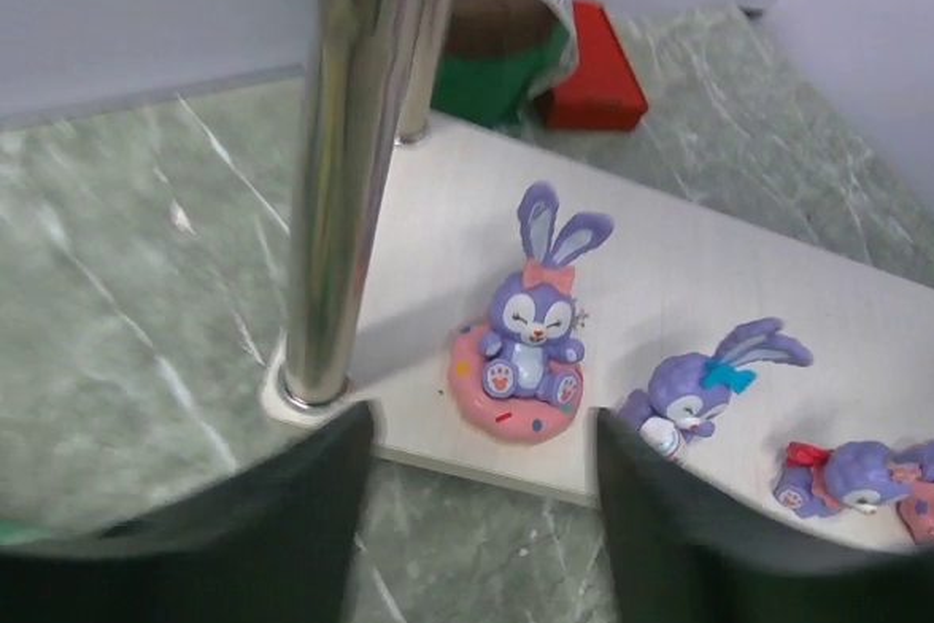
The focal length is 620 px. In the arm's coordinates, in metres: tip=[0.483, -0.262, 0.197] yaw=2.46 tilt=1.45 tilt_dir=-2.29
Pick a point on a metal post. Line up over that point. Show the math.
Metal post: pixel (351, 169)
Where the gripper would land: (384, 572)
Offset right in the image ≈ -0.039 m
Offset up in the image ≈ 0.045 m
Image right, in the arm's axes = (cos(yaw), sin(yaw)) = (cos(2.46), sin(2.46)) = (-0.777, 0.630)
Image up, in the arm's axes = (-sin(yaw), cos(yaw)) = (-0.630, -0.777)
Move = offset right · image right + offset up · image up = -0.039 · (-0.777, 0.630) + 0.045 · (-0.630, -0.777) = (0.002, -0.060) m
New position = tip + move = (0.483, -0.262) + (0.002, -0.060) = (0.485, -0.322) m
Length of the move = √(0.002² + (-0.060)²) = 0.060 m
Lined up already (within 0.02 m)? 0.060 ≥ 0.02, so no
